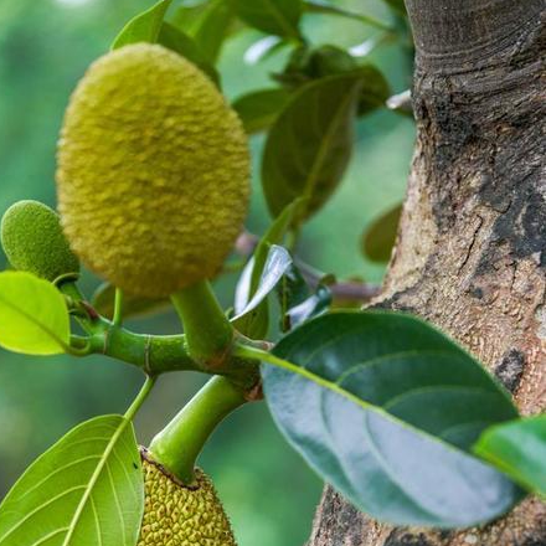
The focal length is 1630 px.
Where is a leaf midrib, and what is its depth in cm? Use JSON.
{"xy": [72, 531], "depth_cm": 80.1}
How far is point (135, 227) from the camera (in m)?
0.661
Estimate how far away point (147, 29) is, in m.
0.825
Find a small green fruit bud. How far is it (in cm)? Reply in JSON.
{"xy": [36, 241], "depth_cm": 79.3}
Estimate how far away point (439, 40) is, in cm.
84.4
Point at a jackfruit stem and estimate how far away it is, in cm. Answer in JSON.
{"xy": [195, 427], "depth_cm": 83.9}
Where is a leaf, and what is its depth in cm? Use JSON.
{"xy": [391, 417], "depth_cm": 67.6}
